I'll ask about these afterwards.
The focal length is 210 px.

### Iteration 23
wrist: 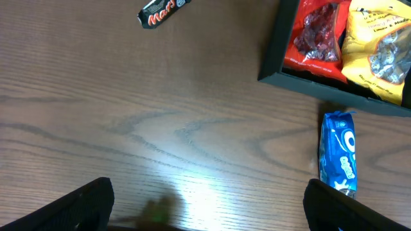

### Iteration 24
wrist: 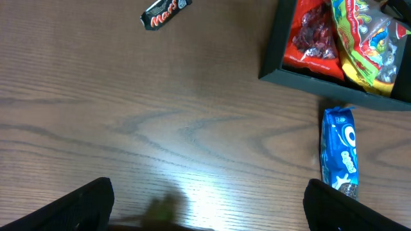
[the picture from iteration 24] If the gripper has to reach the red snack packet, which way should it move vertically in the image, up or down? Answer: Up.
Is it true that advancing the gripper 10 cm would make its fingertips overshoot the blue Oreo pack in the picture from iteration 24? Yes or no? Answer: No.
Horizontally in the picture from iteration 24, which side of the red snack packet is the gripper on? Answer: Left.
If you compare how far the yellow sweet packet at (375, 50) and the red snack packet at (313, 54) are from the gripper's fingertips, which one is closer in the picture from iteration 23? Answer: The red snack packet.
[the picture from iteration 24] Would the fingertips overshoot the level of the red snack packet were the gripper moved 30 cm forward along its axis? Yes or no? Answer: Yes.
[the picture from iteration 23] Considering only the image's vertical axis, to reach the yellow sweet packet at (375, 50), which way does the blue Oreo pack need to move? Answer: Up.
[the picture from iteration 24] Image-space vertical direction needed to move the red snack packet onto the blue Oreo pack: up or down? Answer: Down.
